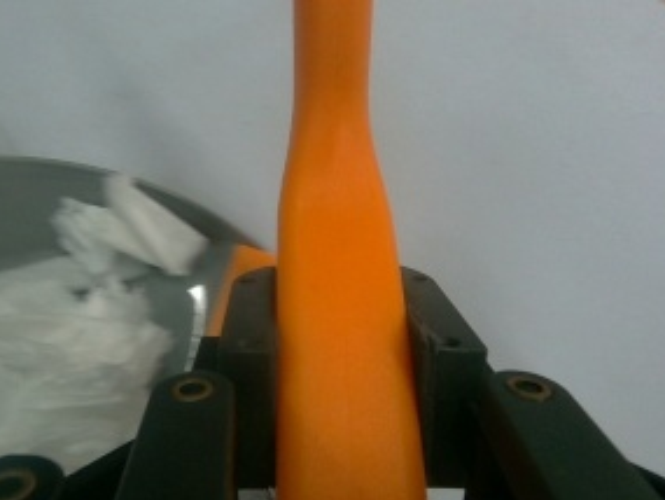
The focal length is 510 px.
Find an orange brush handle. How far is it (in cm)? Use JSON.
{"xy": [351, 475], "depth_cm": 7.2}
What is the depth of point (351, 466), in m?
0.073
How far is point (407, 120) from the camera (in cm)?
20.6
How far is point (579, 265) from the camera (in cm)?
17.5
